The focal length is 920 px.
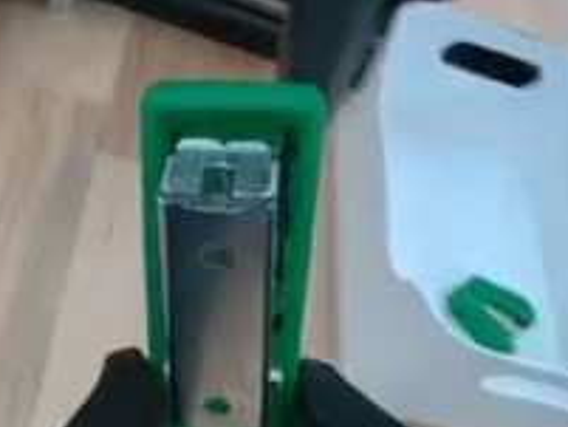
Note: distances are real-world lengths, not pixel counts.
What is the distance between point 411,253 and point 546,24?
241 mm

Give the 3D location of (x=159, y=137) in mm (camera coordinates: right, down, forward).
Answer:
(-12, -7, 89)

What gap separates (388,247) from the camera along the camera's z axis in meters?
0.405

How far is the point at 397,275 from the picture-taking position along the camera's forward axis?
1.271 feet

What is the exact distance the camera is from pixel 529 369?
37.1cm

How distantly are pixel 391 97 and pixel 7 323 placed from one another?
0.776 feet

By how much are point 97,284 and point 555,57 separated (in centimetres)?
26.8

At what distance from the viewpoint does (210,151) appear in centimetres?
8.7

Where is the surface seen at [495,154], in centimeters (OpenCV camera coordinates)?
(11.5, -3.3, 53.9)

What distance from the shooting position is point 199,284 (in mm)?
87

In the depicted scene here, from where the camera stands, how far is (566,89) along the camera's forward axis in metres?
0.512

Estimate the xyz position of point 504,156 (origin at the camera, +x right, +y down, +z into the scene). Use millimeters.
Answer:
(120, -31, 539)

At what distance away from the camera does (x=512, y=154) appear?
1.762 feet

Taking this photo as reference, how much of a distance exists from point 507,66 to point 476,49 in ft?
0.077

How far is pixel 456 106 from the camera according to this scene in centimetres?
51.4

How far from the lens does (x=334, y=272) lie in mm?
457

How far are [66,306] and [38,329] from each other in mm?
17
